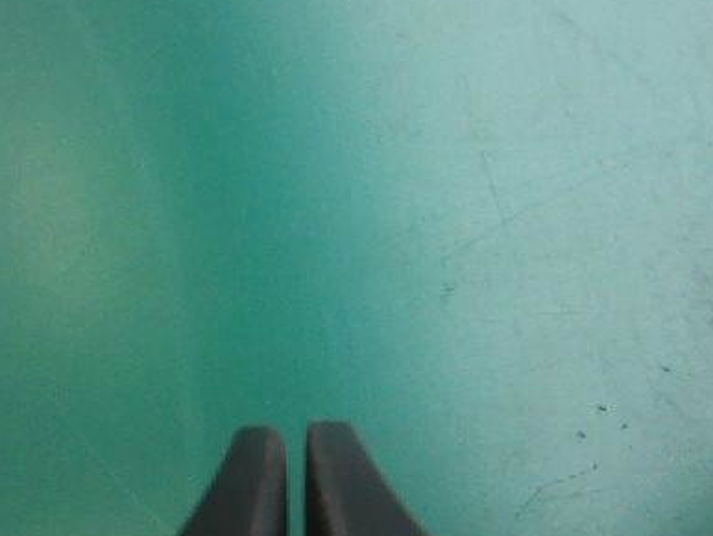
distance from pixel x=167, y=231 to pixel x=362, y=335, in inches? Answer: 4.2 in
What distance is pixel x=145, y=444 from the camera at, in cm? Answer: 40.0 cm
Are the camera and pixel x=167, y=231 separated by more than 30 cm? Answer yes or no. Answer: Yes
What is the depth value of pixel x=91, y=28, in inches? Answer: 18.6 in
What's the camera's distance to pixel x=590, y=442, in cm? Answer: 37.7 cm
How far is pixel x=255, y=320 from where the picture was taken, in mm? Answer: 410 mm
